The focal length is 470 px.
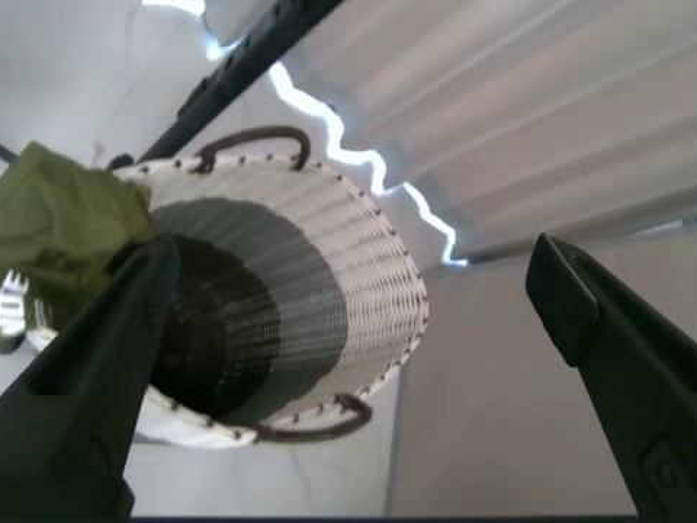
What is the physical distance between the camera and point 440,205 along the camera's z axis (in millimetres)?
1439

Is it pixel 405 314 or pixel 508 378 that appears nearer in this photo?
pixel 405 314

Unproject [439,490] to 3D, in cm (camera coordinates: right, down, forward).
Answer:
(20.5, 52.1, 107.7)

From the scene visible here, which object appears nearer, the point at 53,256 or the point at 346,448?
the point at 53,256

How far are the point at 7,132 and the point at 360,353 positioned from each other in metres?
0.688

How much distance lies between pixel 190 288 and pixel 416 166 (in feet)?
2.474

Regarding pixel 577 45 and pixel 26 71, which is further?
pixel 577 45

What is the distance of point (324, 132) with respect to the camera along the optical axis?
1299mm

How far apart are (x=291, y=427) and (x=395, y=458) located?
81.4 cm

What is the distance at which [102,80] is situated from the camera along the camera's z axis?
884 mm

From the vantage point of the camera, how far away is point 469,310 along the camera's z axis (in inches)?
50.93

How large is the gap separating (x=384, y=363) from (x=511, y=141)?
78.3cm

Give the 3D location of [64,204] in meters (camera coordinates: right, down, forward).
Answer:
(-0.216, -0.044, 0.341)

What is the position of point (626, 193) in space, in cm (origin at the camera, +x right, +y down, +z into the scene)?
(68.3, -16.7, 119.0)

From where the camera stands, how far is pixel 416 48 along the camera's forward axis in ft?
3.546

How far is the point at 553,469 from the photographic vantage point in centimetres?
95.3

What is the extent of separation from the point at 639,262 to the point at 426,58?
67.3cm

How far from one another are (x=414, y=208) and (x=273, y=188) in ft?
2.980

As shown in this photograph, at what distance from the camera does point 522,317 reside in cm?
117.2

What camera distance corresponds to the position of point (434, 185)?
4.537 ft

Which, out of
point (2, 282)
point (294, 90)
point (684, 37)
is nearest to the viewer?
point (2, 282)

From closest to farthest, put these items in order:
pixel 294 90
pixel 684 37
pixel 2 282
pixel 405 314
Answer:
pixel 2 282
pixel 405 314
pixel 684 37
pixel 294 90

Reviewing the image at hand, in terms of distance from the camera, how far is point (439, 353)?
127.1cm
